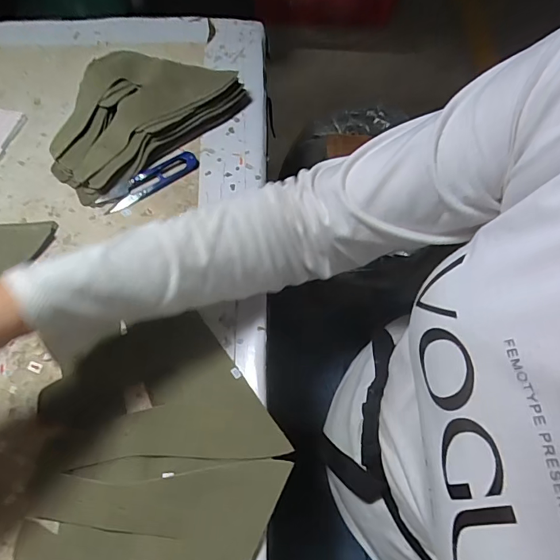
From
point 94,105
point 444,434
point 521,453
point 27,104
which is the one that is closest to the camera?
point 521,453

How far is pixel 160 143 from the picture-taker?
0.43 meters

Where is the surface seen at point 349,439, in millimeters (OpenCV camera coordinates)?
(65, 150, 397)

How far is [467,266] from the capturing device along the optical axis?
23.6 cm

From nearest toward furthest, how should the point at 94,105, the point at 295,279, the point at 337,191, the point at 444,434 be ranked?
the point at 444,434
the point at 337,191
the point at 295,279
the point at 94,105

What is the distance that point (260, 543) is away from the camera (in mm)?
285

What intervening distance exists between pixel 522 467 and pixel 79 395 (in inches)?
11.79

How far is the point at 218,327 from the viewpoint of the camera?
362 millimetres

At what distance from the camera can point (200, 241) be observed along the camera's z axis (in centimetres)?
28.9

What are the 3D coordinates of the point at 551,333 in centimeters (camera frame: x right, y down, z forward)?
(11.6, 2.3, 18.4)

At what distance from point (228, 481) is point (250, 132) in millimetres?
345

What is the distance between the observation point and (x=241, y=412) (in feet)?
1.07

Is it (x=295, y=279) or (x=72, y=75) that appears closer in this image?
(x=295, y=279)

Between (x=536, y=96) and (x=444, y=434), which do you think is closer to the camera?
(x=536, y=96)

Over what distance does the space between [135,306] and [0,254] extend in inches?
7.84

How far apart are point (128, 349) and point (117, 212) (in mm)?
147

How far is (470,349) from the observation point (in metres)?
0.22

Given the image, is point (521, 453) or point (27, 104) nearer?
point (521, 453)

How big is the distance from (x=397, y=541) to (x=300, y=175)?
1.050ft

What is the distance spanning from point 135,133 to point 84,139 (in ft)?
0.18

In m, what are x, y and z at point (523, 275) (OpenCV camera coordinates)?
(0.113, -0.002, 0.201)

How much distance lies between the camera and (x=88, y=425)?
31.6cm

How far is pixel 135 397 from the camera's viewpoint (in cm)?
33.3
